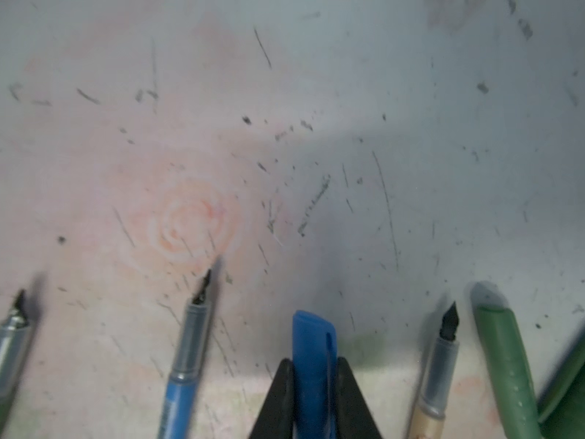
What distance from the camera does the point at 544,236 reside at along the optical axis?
0.11 meters

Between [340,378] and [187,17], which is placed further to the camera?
[187,17]

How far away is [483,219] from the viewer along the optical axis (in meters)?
0.11

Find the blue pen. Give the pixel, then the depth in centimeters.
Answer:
(184, 352), 10.6 centimeters

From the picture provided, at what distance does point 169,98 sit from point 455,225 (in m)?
0.14

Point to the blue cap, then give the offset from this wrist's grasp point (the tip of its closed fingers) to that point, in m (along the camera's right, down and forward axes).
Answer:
(312, 341), offset (0.001, -0.013, -0.007)

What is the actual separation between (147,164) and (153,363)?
83mm

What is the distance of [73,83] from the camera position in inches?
4.63

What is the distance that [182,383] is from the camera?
0.10 m

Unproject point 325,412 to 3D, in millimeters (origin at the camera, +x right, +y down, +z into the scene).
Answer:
(11, 60, 80)

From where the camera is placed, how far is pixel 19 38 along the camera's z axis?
11.9 cm

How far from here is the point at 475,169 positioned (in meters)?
0.11

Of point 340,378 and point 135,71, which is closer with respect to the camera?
point 340,378

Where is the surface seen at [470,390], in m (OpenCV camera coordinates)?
(0.082, 0.073, 0.106)

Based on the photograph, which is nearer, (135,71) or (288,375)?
(288,375)

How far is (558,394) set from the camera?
101mm

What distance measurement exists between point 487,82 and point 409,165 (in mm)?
51

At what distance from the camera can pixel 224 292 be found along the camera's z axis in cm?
11.2

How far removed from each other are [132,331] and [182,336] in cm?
2.6
